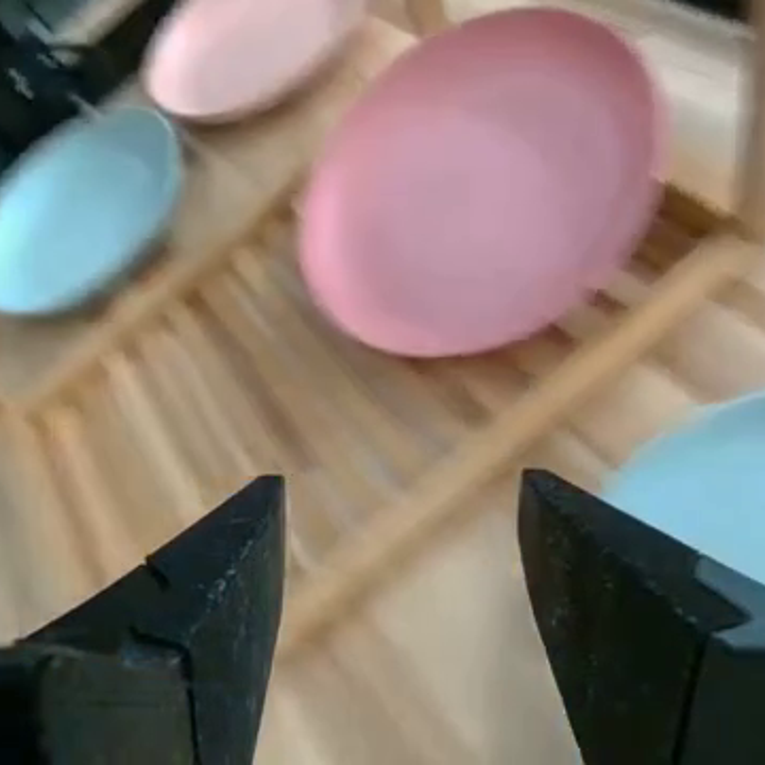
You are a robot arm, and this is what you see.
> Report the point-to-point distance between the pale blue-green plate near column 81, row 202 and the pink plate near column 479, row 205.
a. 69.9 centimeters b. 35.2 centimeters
b.
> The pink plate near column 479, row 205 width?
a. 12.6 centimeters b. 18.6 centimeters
b.
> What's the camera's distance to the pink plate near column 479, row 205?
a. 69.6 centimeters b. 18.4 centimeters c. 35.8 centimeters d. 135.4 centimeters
c.
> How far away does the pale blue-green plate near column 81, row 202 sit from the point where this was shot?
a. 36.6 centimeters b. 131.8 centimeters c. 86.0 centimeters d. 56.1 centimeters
d.
